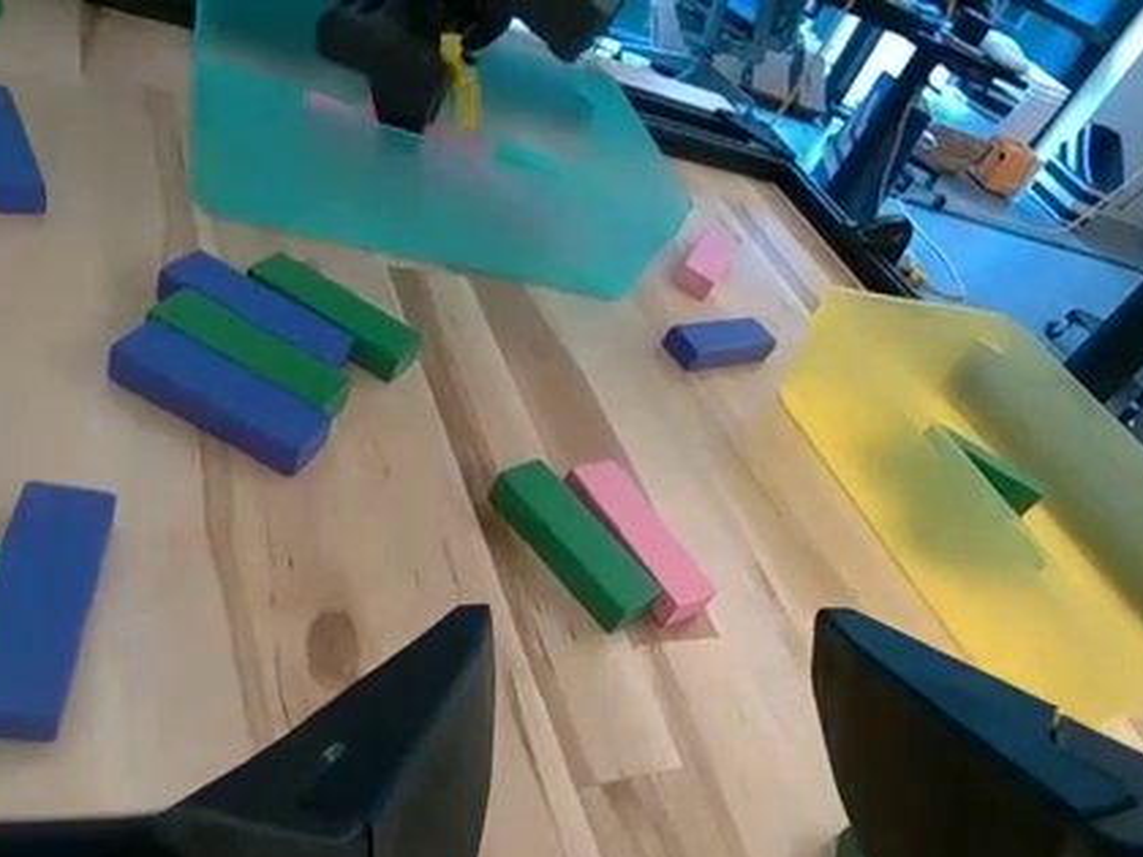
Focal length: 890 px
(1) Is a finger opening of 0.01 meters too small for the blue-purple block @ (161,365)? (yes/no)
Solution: Yes
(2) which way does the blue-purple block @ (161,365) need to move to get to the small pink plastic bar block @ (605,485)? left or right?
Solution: Right
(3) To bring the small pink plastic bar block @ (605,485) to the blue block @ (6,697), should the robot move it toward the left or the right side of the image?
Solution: Left
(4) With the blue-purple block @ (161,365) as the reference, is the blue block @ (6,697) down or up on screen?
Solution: Down
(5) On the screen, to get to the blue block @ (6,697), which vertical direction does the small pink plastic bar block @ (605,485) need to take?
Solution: Down
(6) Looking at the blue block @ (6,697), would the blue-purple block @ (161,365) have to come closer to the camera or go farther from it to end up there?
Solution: Closer
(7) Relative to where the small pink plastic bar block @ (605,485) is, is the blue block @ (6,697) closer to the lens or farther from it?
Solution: Closer
